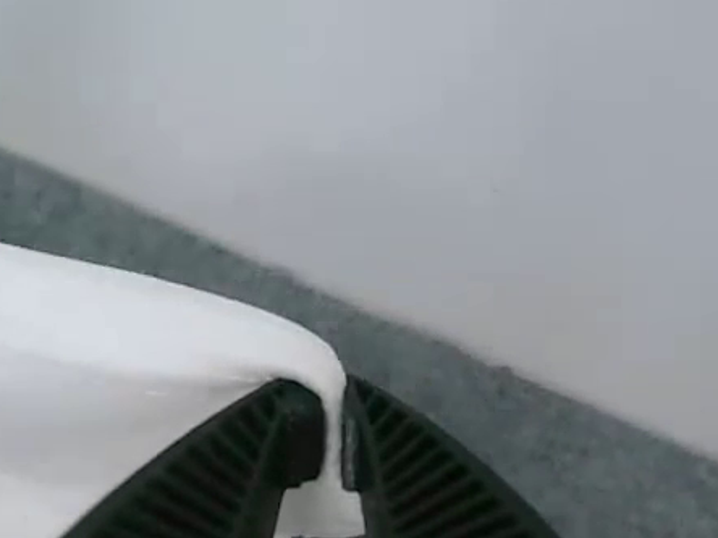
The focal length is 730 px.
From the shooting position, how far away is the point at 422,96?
32.5 cm

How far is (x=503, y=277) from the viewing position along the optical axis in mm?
400

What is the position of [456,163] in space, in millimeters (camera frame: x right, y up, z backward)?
(47, 51, -348)

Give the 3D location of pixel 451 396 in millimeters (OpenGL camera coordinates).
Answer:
(51, -70, -401)

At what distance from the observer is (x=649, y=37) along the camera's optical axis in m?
0.283

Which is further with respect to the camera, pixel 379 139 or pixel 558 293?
pixel 558 293

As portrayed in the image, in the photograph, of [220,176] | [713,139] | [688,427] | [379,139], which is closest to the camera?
[713,139]

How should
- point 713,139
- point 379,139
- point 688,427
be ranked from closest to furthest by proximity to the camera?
point 713,139
point 379,139
point 688,427

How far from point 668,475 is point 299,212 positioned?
263mm

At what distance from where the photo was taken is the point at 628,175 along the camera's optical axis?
33.2cm

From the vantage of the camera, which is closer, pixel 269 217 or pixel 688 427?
pixel 269 217

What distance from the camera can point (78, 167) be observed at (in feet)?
1.306

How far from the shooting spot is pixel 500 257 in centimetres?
38.9

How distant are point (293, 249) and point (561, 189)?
0.509ft

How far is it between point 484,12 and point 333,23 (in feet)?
0.208

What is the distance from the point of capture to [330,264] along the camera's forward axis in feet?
1.382

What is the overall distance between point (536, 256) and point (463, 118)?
94 millimetres

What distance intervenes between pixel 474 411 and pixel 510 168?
0.139 m

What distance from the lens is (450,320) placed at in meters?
0.429

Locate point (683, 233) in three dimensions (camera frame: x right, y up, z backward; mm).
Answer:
(157, 17, -350)

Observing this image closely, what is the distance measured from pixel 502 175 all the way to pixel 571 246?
58 mm

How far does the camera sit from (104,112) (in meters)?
0.373

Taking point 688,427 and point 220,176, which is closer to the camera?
point 220,176
